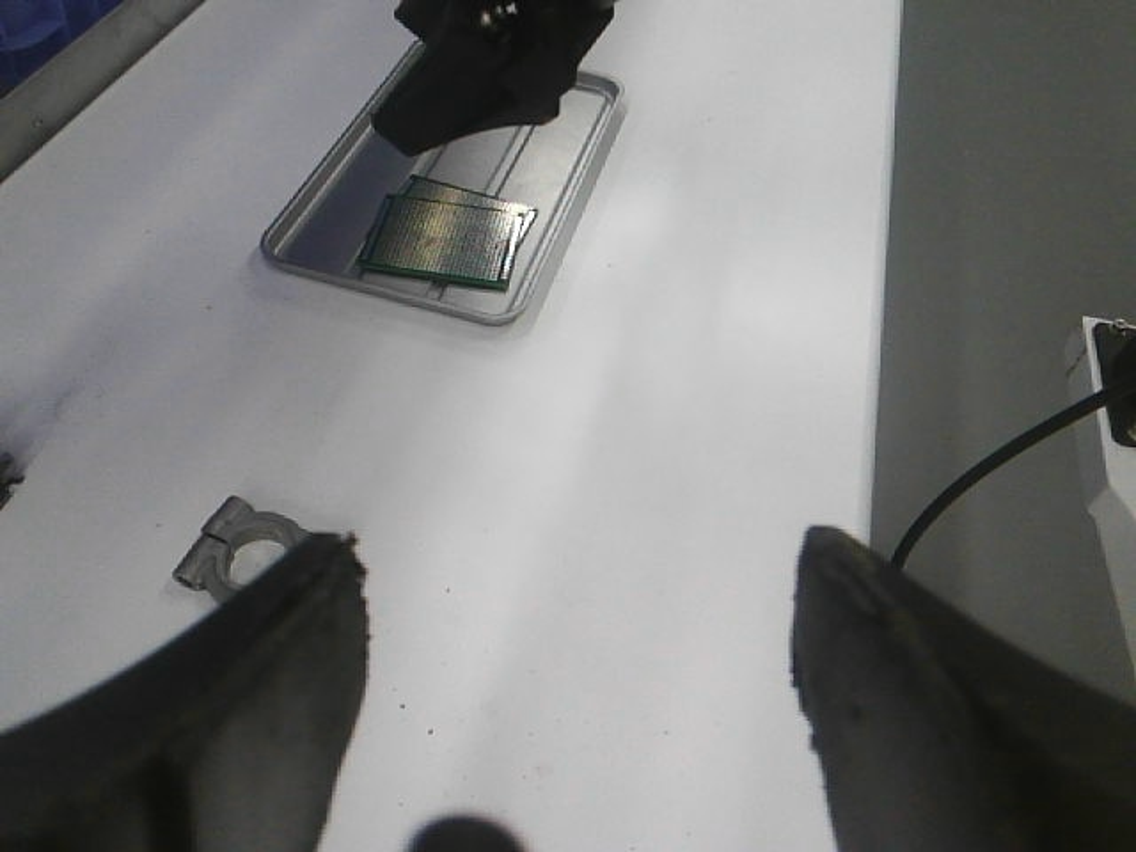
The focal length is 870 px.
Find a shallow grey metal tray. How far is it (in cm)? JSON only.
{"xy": [542, 167], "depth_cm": 53.0}
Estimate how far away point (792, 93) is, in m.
0.604
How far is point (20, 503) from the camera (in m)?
0.365
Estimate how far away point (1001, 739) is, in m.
0.072
